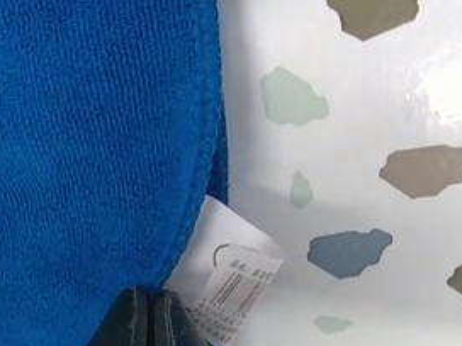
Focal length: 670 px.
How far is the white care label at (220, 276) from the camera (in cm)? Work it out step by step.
Actual size ~ 2.1 cm
Opposite edges: (185, 253), (257, 301)
Size in the image = sqrt((257 - 185)**2 + (301 - 253)**2) = 87 px
Distance from the camera = focal length * actual size / size in the image = 670 * 2.1 / 87 = 16.2 cm
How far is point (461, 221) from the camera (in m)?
0.144
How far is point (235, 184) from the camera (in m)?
0.152
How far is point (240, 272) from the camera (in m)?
0.155
